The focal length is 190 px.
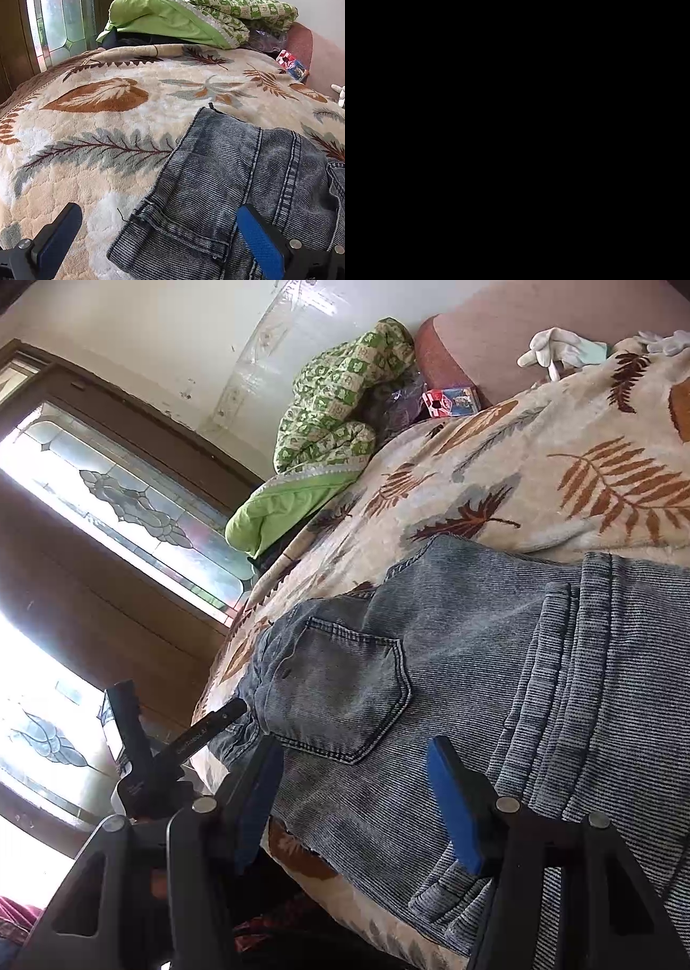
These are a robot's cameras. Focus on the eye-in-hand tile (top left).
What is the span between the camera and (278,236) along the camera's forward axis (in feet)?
0.225

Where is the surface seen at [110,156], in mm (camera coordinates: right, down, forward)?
(-62, 16, 179)

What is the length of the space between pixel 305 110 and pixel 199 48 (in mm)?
312

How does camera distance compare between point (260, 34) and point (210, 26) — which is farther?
point (260, 34)

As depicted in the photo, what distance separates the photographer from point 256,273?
8.9 centimetres

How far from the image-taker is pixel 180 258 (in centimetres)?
8.8

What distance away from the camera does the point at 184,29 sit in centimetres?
44.2

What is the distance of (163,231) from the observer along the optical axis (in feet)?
0.323

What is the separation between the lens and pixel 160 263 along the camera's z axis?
3.28 inches

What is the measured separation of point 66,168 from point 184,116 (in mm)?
150

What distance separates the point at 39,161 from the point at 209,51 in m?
0.482

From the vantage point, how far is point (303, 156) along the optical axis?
142mm

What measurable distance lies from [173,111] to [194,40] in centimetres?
32.6

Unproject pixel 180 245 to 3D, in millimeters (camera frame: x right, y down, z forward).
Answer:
(6, 61, 96)

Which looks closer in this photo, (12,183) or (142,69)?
(12,183)

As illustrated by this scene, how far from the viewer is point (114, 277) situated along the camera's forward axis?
102 mm

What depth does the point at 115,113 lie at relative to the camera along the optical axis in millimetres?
235

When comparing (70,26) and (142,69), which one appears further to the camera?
(70,26)

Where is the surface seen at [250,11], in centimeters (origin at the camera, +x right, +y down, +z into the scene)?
(26.2, -42.2, 45.8)

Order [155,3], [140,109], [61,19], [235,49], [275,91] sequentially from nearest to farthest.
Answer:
1. [140,109]
2. [275,91]
3. [155,3]
4. [235,49]
5. [61,19]

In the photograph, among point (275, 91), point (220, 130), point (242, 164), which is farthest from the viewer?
point (275, 91)

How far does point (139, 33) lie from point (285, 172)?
48.6 centimetres

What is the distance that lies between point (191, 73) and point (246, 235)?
0.339 metres
